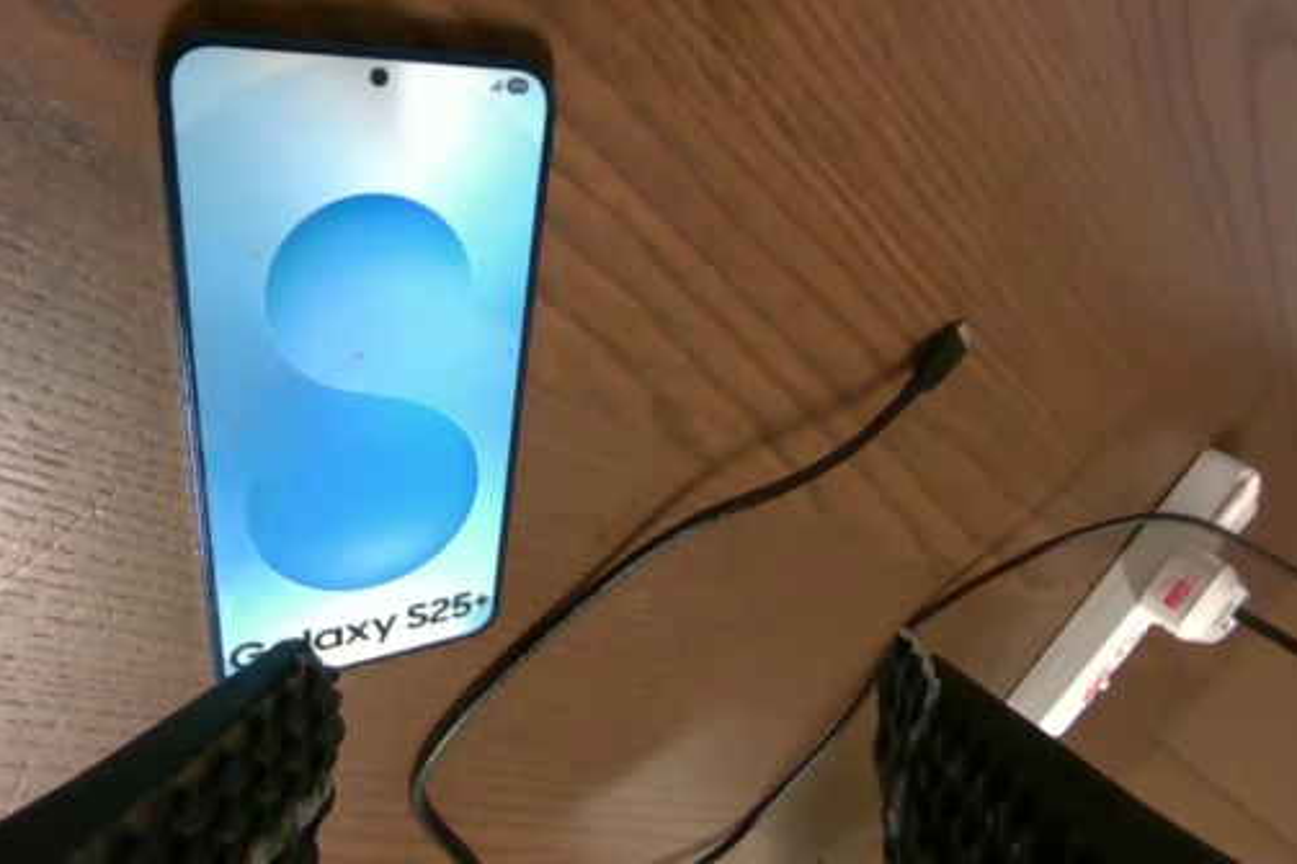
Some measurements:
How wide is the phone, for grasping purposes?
0.074 m

